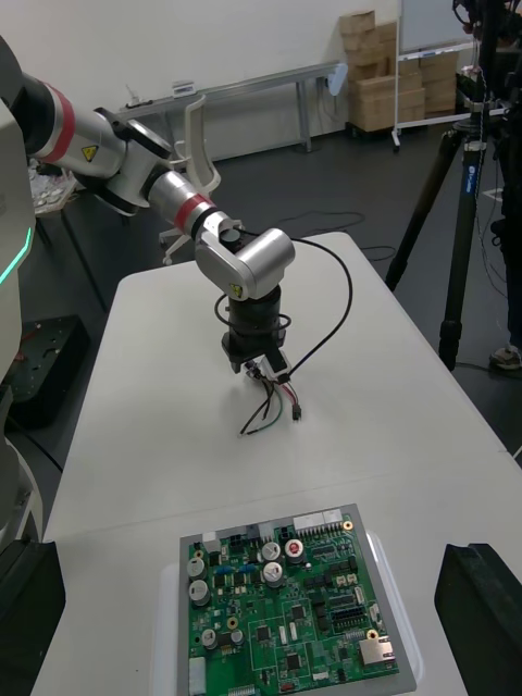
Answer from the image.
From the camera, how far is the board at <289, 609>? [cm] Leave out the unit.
38
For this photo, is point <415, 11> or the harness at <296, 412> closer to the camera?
harness at <296, 412>
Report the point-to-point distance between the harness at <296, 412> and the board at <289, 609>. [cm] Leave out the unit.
40
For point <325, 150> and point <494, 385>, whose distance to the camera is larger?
point <325, 150>
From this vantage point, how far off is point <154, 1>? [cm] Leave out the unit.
407
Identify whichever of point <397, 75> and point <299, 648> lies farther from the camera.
point <397, 75>
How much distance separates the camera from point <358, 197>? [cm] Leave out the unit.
357
